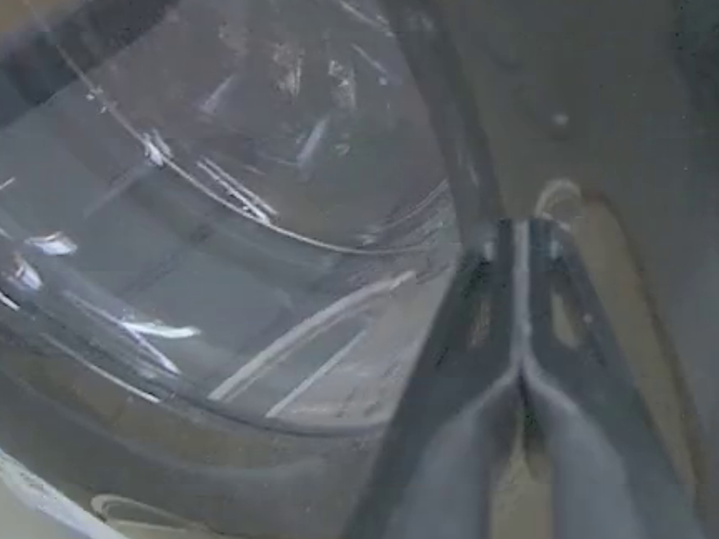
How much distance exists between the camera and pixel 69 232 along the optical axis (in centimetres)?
39.8

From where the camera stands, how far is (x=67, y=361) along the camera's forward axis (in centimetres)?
39.7

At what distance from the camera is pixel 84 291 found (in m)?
0.40

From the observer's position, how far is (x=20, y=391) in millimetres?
410

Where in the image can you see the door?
(110, 107)

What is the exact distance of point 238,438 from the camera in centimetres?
35.2

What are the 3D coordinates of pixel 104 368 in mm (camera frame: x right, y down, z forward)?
(-110, 43, 390)

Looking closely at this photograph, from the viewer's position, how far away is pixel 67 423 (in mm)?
405

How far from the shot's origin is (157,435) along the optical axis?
0.38 m

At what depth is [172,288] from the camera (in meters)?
0.39
